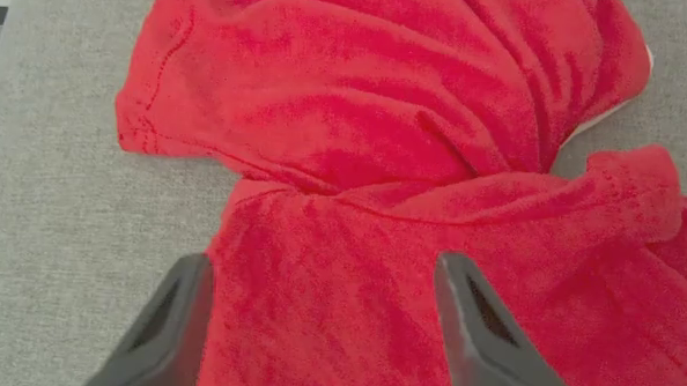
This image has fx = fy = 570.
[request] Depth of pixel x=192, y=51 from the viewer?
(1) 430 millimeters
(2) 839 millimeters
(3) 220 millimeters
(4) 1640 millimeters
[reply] 3
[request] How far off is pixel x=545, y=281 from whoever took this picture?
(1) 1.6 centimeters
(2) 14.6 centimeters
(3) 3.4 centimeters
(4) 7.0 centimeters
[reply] 2
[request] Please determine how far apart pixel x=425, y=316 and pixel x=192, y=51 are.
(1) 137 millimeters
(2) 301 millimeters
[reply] 1
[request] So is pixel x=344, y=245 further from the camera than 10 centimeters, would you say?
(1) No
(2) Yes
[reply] 2
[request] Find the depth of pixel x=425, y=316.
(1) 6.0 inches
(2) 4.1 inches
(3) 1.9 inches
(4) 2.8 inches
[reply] 1
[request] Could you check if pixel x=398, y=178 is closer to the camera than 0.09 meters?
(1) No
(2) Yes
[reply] 1
